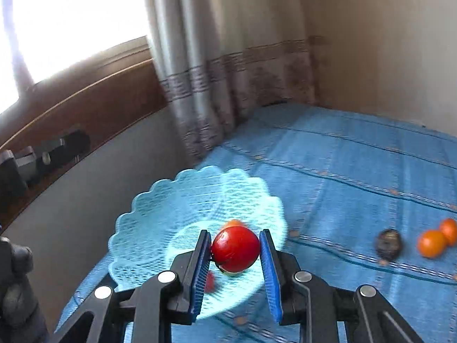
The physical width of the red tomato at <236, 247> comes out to 2.7 cm.
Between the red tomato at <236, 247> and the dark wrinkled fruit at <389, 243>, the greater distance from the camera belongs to the dark wrinkled fruit.
